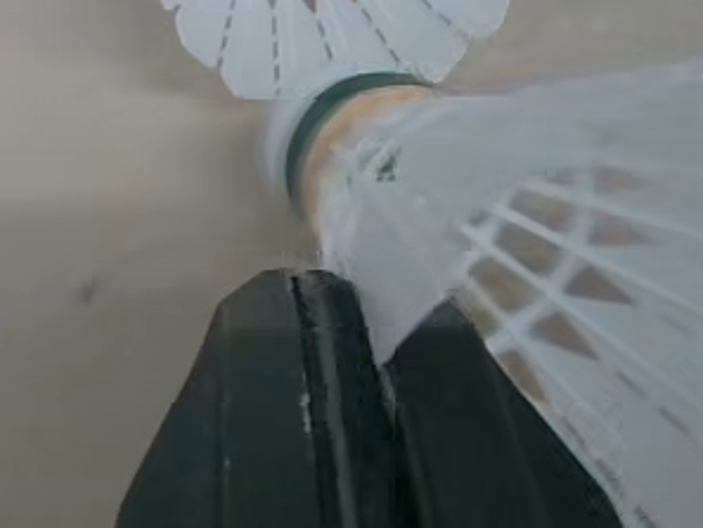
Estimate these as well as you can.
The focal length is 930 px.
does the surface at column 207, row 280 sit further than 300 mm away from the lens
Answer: No.
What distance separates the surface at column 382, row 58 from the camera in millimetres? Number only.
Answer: 165
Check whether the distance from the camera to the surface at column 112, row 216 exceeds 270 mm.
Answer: No.
